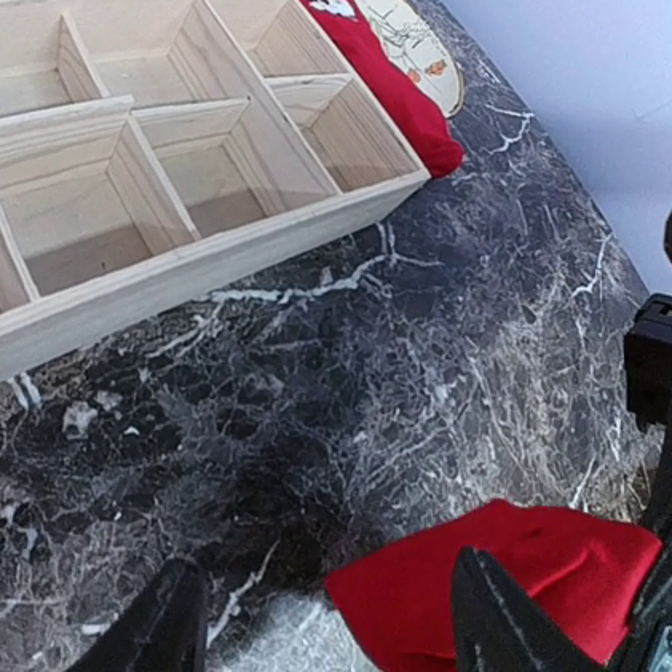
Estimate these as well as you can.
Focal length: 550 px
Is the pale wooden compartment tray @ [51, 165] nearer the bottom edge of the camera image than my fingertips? No.
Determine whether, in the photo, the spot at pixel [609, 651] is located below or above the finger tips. The spot at pixel [609, 651] appears below the finger tips in the photo.
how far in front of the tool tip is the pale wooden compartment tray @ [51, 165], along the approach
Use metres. I'd say 0.162 m.
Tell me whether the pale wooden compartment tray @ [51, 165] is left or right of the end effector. Going by the photo, left.
